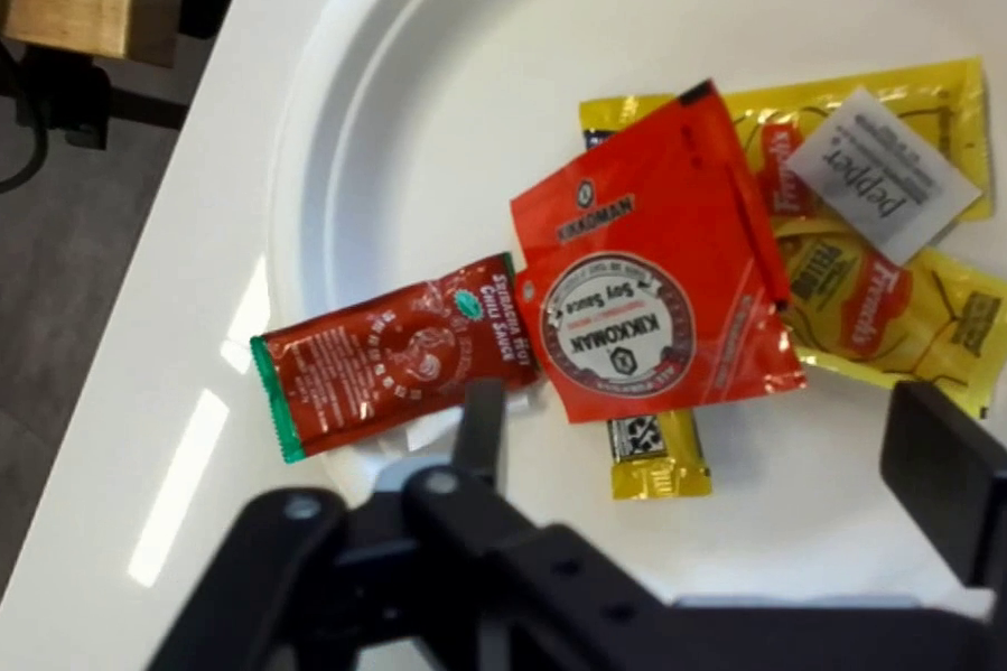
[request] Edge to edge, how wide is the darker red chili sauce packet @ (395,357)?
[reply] 0.035 m
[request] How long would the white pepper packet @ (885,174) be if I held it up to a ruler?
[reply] 0.038 m
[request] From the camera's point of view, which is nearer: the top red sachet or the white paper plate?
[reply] the top red sachet
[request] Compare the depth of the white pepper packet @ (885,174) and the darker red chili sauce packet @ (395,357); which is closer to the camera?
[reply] the white pepper packet
